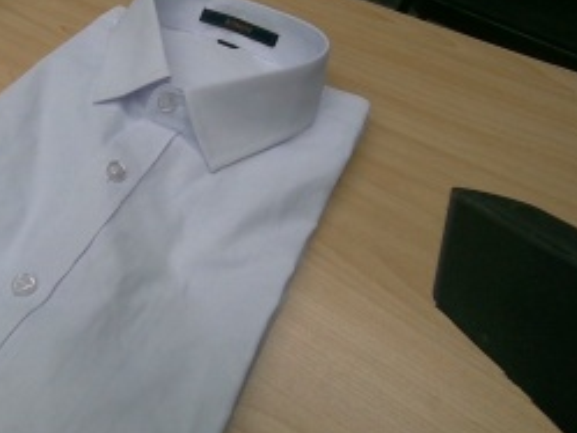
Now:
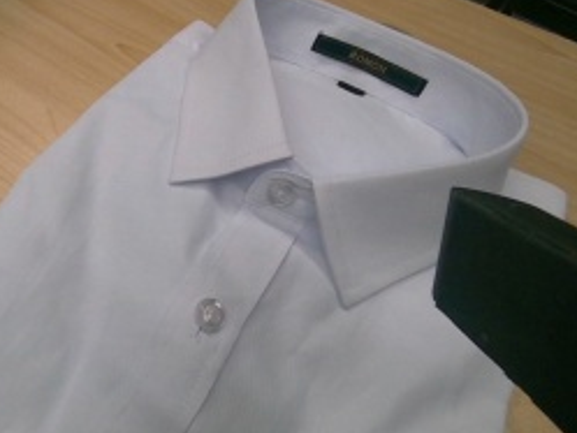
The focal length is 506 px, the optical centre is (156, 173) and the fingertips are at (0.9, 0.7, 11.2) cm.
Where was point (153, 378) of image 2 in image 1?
[79, 207]
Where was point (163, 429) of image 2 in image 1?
[85, 231]
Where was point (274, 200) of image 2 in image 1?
[161, 107]
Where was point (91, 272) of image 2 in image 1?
[40, 158]
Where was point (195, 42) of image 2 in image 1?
[115, 19]
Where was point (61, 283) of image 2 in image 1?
[18, 164]
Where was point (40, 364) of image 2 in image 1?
[6, 210]
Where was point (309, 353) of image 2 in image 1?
[186, 197]
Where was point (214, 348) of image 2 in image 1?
[118, 189]
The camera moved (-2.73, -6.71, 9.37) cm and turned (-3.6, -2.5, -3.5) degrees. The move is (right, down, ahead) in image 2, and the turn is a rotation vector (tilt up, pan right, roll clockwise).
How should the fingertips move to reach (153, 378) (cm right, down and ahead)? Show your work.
In image 1: (79, 207)
Lens distortion: small
Without the rotation = (79, 207) rotated by (3.6, 2.5, 3.5) degrees = (101, 171)
Disparity in y = 171 − 378 = -207 px
Pixels from centre = 171 − 173 = -2 px
Depth = (focal length × move down − pixels from centre × move ahead) ÷ disparity = (506 × (-6.71) − (-2) × 9.37) ÷ (-207) = (-3395.26 − (-18.74)) ÷ (-207) = -3376.52 ÷ (-207) = 16.3 cm
Right of the camera = (x − centre x) × depth ÷ focal length = (153 − 156) × 16.3 ÷ 506 = -0.1 cm
Down from the camera = (y − centre y) × depth ÷ focal length = (378 − 173) × 16.3 ÷ 506 = 6.6 cm
From the fingertips = (right, down, depth) − fingertips = (-0.1, 6.6, 16.3) − (0.9, 0.7, 11.2) = (-1.0, 5.9, 5.1) cm
Between the fingers? no
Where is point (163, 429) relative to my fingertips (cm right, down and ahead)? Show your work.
In image 1: (85, 231)
Lens distortion: small
Without the rotation = (85, 231) rotated by (3.6, 2.5, 3.5) degrees = (105, 195)
Disparity in y = 195 − 429 = -234 px
Pixels from centre = 195 − 173 = 22 px
Depth = (focal length × move down − pixels from centre × move ahead) ÷ disparity = (506 × (-6.71) − 22 × 9.37) ÷ (-234) = (-3395.26 − 206.14) ÷ (-234) = -3601.4 ÷ (-234) = 15.4 cm
Right of the camera = (x − centre x) × depth ÷ focal length = (163 − 156) × 15.4 ÷ 506 = 0.2 cm
Down from the camera = (y − centre y) × depth ÷ focal length = (429 − 173) × 15.4 ÷ 506 = 7.8 cm
From the fingertips = (right, down, depth) − fingertips = (0.2, 7.8, 15.4) − (0.9, 0.7, 11.2) = (-0.7, 7.1, 4.2) cm
Between the fingers? no
